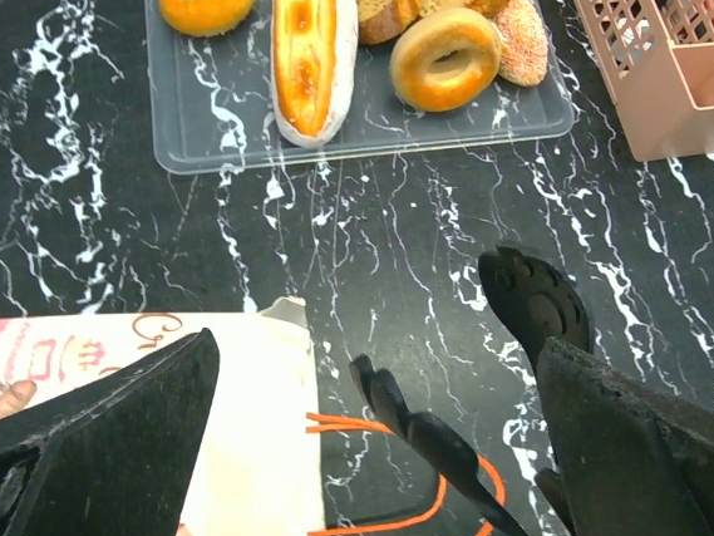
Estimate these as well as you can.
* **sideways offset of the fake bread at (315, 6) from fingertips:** Left by 2.2 inches.
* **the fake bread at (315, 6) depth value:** 18.0 inches.
